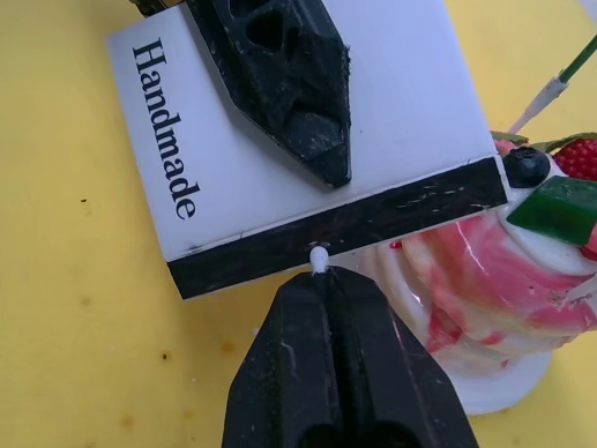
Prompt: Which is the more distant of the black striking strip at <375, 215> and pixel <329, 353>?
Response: Probably the black striking strip at <375, 215>.

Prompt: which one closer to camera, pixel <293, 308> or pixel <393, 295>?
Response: That would be pixel <293, 308>.

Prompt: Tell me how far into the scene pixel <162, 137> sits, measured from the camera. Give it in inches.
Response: It's roughly 4.3 inches from the lens.

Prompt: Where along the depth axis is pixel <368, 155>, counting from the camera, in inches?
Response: Around 3.9 inches.

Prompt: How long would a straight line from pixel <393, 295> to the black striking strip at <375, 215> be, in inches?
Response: Close to 3.2 inches.

